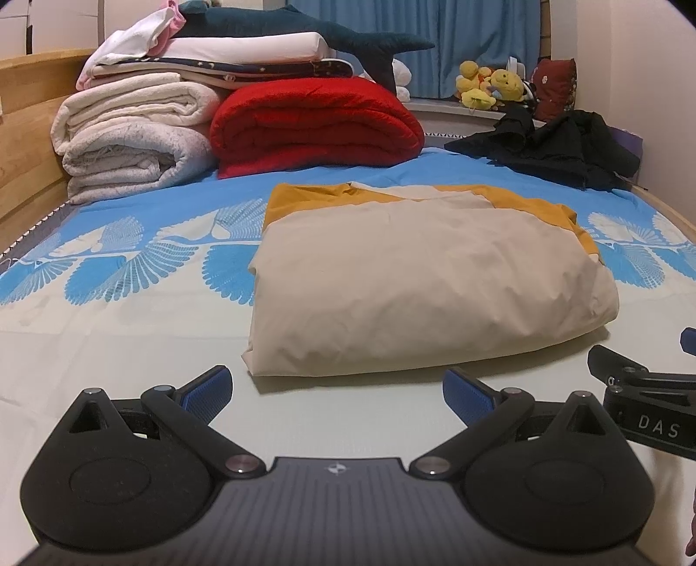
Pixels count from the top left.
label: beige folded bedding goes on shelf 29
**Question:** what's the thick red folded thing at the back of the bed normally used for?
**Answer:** keeping warm in bed

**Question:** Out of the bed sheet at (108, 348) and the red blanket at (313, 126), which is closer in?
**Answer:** bed sheet

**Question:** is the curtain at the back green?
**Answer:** no, the curtain is blue.

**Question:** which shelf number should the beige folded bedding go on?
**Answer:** it should go on shelf 29.

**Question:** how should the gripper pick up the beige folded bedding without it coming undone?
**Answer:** grip several layers together at the folded edge and lift slowly so it stays folded.

